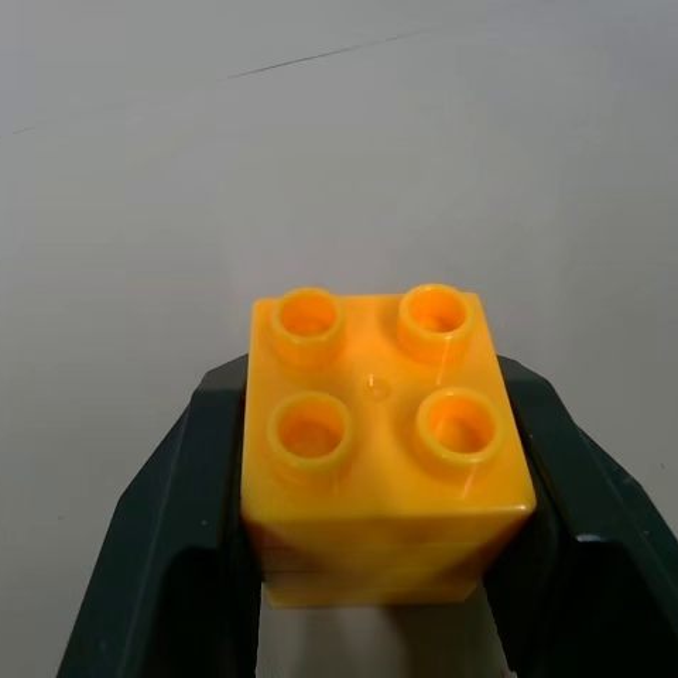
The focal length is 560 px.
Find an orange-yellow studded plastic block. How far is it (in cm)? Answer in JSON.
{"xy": [386, 486], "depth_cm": 6.2}
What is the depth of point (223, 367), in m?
0.081
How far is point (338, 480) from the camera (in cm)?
6.2
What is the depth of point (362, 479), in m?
0.062
